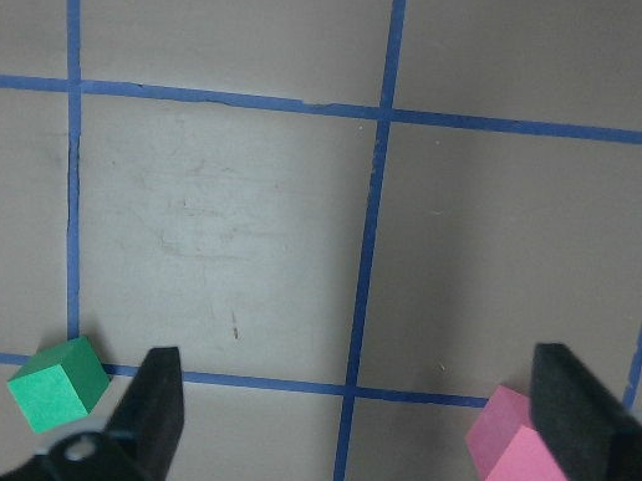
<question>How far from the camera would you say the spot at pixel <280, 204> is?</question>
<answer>46.3 centimetres</answer>
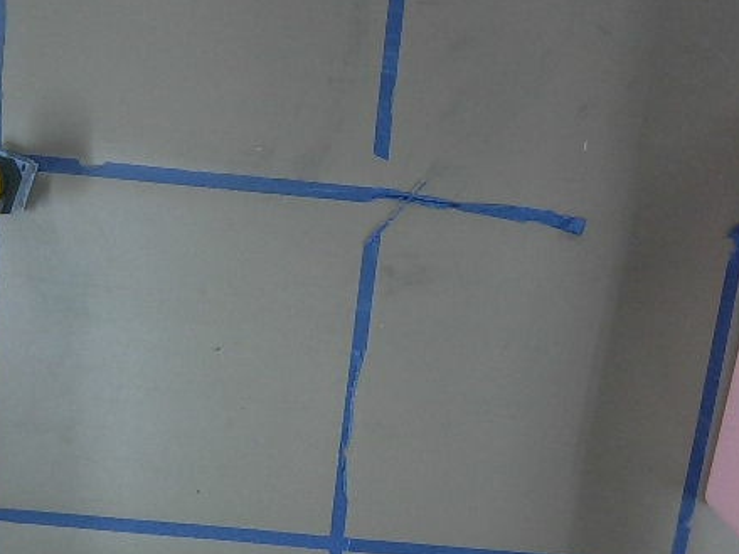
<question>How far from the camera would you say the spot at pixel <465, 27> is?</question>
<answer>49.0 centimetres</answer>
